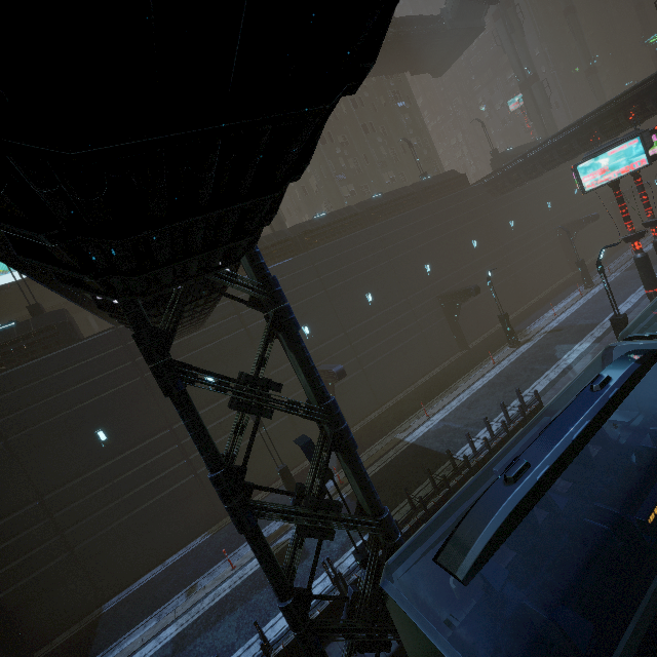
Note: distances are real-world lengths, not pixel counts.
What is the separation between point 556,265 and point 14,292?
155ft

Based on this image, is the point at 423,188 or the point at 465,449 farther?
the point at 423,188

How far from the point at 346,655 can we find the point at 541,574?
5.50 metres

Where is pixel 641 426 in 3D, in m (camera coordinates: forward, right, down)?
(7.37, 7.01, 2.20)

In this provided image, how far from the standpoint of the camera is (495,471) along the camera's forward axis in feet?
20.9

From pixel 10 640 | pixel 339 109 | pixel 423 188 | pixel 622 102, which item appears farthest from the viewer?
pixel 339 109

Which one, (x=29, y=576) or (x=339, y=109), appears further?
(x=339, y=109)

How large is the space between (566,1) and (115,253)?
73512mm

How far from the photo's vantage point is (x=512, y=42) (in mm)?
40250

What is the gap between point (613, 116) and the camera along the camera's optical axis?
2130 centimetres

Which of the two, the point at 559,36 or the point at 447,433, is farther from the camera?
the point at 559,36

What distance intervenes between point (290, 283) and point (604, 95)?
200ft

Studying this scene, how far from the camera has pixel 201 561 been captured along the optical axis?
15570mm

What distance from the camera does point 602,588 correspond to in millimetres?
4574

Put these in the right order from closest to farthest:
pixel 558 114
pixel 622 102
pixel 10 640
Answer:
pixel 10 640, pixel 622 102, pixel 558 114

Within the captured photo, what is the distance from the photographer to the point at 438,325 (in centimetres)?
2598

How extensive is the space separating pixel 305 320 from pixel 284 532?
1185cm

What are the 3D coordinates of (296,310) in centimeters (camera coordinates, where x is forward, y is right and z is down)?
(2119, -209, -116)

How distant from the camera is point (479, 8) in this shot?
31.0m

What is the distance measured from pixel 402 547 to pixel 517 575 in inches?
108

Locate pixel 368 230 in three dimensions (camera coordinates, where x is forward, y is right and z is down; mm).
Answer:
(24078, 2897, -7186)

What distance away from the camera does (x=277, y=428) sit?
19969 mm

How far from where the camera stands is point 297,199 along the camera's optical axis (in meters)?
39.2
